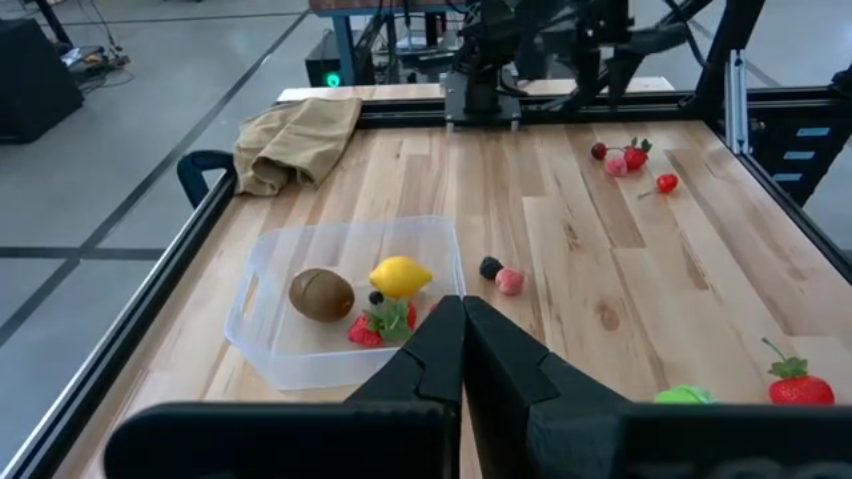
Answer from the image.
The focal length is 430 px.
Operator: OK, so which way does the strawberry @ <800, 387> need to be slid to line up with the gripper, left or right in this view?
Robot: left
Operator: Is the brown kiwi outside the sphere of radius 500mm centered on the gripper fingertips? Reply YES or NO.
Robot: NO
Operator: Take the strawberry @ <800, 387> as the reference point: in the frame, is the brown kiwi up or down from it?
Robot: up
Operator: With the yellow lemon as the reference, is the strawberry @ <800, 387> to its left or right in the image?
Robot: right
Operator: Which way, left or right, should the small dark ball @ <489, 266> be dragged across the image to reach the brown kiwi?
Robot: left
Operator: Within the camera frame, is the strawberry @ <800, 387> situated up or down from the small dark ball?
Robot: down
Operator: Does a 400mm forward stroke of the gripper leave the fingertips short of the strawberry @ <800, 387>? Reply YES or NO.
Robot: NO
